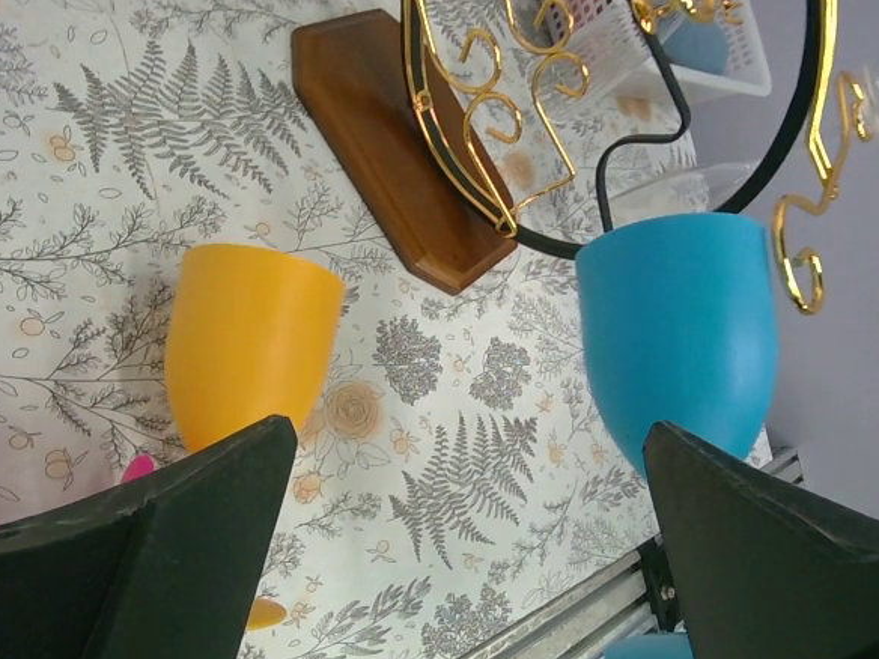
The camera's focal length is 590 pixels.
Gripper needs to go left or right to reach the white basket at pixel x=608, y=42?
right

Is the white basket beyond where the jaws end up after a 540 mm advance along their pointing direction? Yes or no?
No

